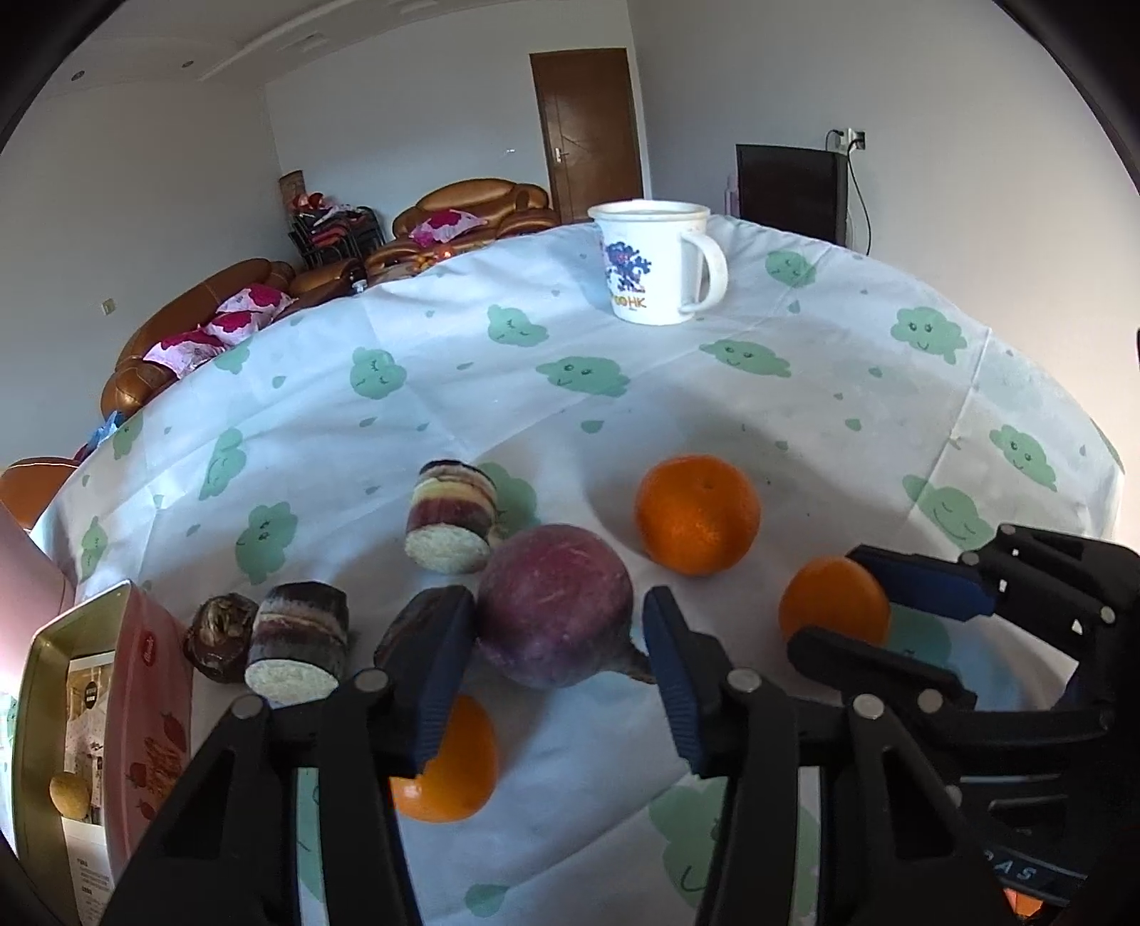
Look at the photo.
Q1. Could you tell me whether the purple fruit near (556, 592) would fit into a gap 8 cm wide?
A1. Yes

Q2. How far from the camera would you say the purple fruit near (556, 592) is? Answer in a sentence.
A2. The range from the camera to the purple fruit near (556, 592) is 10.5 cm.

